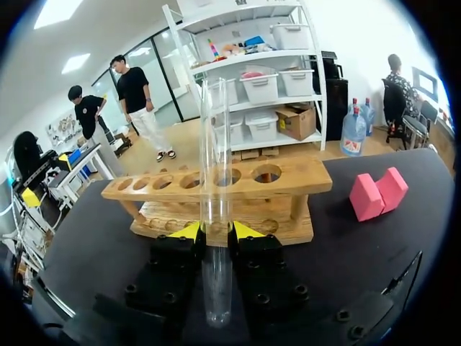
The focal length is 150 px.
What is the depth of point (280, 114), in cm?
130.9
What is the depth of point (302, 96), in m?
1.051
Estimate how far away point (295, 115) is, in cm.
111.9
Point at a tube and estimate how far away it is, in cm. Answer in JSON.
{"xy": [215, 136], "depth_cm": 11.7}
